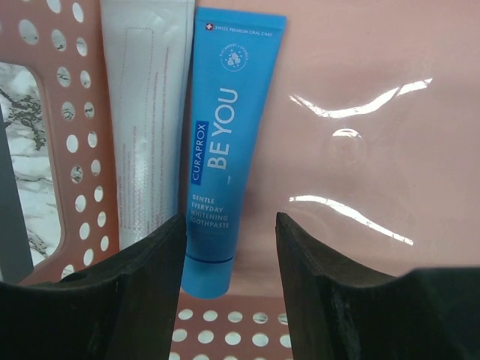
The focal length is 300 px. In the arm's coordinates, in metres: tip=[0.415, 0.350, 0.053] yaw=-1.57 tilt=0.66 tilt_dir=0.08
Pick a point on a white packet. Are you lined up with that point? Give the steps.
White packet: at (146, 112)
Where the gripper would land if lowered straight down: (231, 219)
Error right in the picture ~ -0.042 m
Error up in the picture ~ 0.054 m
Picture right, in the arm's axes = (cos(yaw), sin(yaw)) = (cos(-1.57), sin(-1.57)) = (0.001, -1.000)
Picture up, in the arm's axes = (-sin(yaw), cos(yaw)) = (1.000, 0.001)
Move = error right * picture right + error up * picture up = -0.042 * (0.001, -1.000) + 0.054 * (1.000, 0.001) = (0.054, 0.042) m
Target = tip + move = (0.415, 0.350) + (0.054, 0.042) = (0.469, 0.392) m
Length of the move = sqrt(0.054**2 + 0.042**2) = 0.068 m
Lined up (within 0.02 m)? 0.068 >= 0.02, so no
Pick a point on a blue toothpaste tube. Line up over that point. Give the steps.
Blue toothpaste tube: at (225, 142)
Where the gripper would land if lowered straight down: (231, 219)
Error right in the picture ~ -0.002 m
Error up in the picture ~ 0.039 m
Picture right, in the arm's axes = (cos(yaw), sin(yaw)) = (cos(-1.57), sin(-1.57)) = (0.001, -1.000)
Picture up, in the arm's axes = (-sin(yaw), cos(yaw)) = (1.000, 0.001)
Move = error right * picture right + error up * picture up = -0.002 * (0.001, -1.000) + 0.039 * (1.000, 0.001) = (0.039, 0.002) m
Target = tip + move = (0.415, 0.350) + (0.039, 0.002) = (0.454, 0.352) m
Length of the move = sqrt(0.039**2 + 0.002**2) = 0.039 m
Lined up before the move (within 0.02 m)? 0.039 >= 0.02, so no
